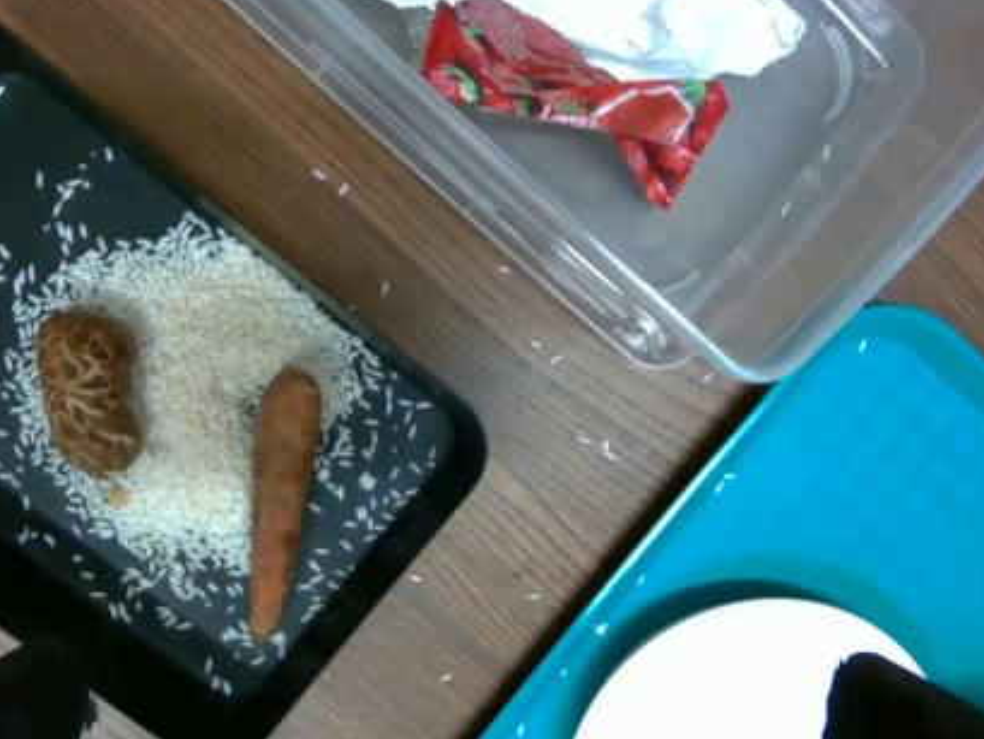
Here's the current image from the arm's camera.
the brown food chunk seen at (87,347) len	0.067 metres
